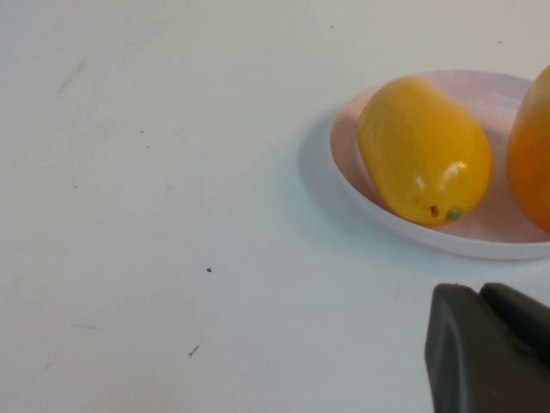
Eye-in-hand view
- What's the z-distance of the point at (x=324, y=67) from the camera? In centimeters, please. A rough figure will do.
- Its depth is about 45 centimeters.
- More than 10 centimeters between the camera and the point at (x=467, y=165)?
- yes
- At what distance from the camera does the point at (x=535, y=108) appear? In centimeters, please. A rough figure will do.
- Around 28 centimeters.
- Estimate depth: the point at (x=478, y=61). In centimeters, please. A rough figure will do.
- I'd say 45 centimeters.
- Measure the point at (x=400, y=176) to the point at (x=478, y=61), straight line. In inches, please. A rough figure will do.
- Best guess: 9 inches.
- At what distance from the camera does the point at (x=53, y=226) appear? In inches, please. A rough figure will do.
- The point at (x=53, y=226) sits about 12 inches away.
